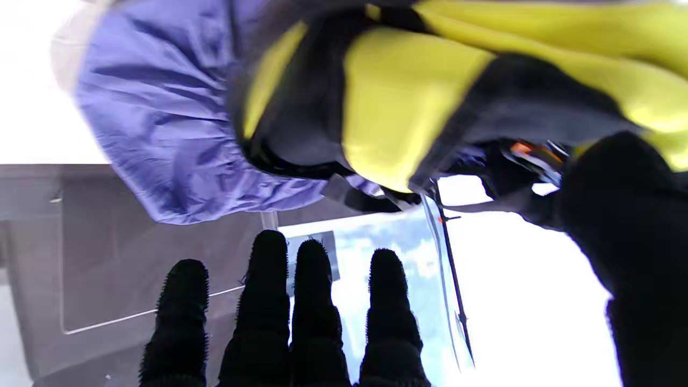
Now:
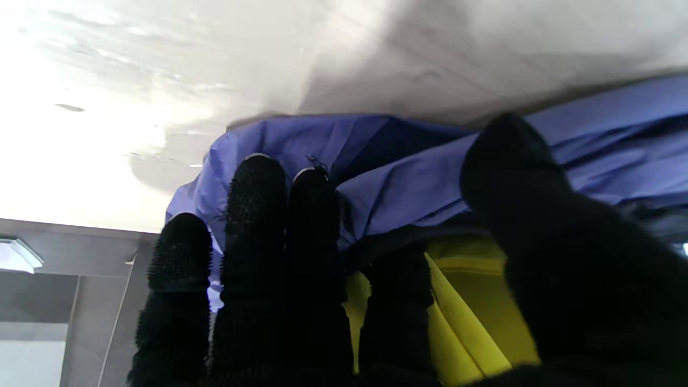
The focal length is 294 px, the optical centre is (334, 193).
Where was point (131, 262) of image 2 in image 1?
[57, 200]
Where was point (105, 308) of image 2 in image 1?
[43, 248]
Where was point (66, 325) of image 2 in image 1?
[4, 270]
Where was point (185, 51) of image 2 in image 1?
out of view
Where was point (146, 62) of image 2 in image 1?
out of view
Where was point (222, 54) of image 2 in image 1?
out of view
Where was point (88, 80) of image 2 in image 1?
out of view
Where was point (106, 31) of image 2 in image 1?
out of view
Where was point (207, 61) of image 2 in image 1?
out of view
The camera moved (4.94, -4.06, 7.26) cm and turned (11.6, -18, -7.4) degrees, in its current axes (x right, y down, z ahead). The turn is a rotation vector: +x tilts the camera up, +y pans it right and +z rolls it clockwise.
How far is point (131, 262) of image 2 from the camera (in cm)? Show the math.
Same point in image 1: (57, 200)
Lens distortion: small
Without the rotation = (57, 200) rotated by (-11.6, 18, 7.4) degrees = (190, 229)
Disparity in x = 190 - 131 = 59 px
Pixels from centre = 190 - 334 = -144 px
Depth = (focal length * move right - pixels from centre * move ahead) / disparity = (294 * 4.94 - (-144) * 7.26) / 59 = (1452.36 - (-1045.44)) / 59 = 2497.8 / 59 = 42.3 cm
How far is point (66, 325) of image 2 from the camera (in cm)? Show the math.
Same point in image 1: (4, 270)
Lens distortion: too large to triangulate
Depth ≈ 38.4 cm
